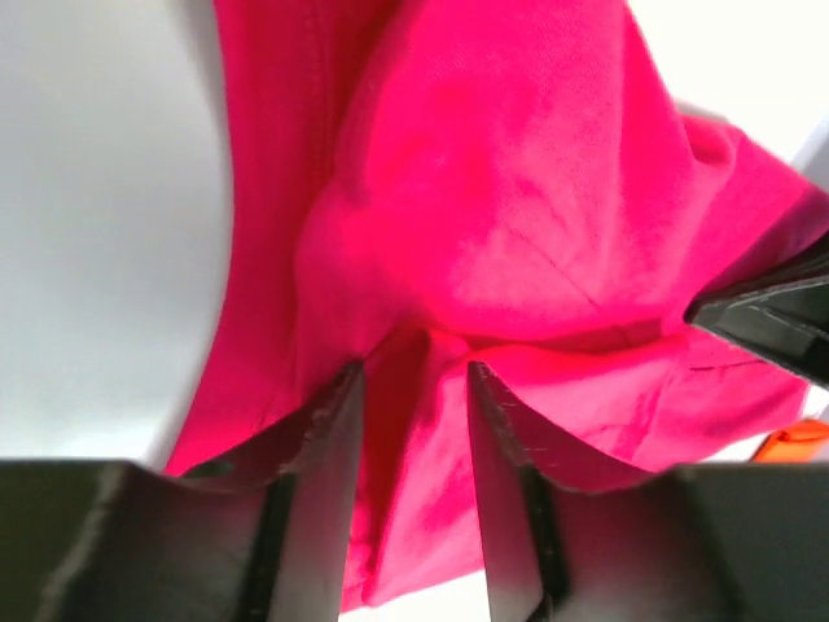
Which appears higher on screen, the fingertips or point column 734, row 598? In the picture, the fingertips appear higher than point column 734, row 598.
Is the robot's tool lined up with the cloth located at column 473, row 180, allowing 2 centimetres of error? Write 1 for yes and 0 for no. 0
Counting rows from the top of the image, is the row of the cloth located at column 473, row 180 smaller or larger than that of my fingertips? The row number is smaller for the cloth located at column 473, row 180.
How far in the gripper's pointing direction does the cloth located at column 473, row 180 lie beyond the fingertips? Close to 2.2 centimetres.
